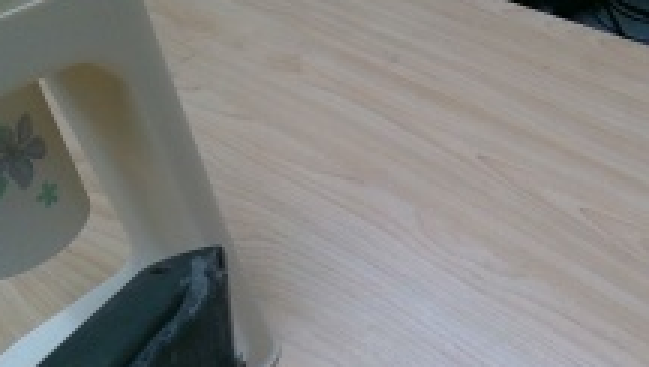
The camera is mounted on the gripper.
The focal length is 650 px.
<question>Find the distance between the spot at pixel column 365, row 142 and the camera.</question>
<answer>0.428 m</answer>
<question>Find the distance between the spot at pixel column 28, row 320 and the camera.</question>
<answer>0.357 m</answer>
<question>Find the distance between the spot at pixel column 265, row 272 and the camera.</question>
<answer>0.355 m</answer>
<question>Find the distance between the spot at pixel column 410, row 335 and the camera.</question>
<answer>0.305 m</answer>
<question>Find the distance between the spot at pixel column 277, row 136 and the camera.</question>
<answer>0.449 m</answer>
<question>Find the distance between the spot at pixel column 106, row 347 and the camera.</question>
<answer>0.071 m</answer>
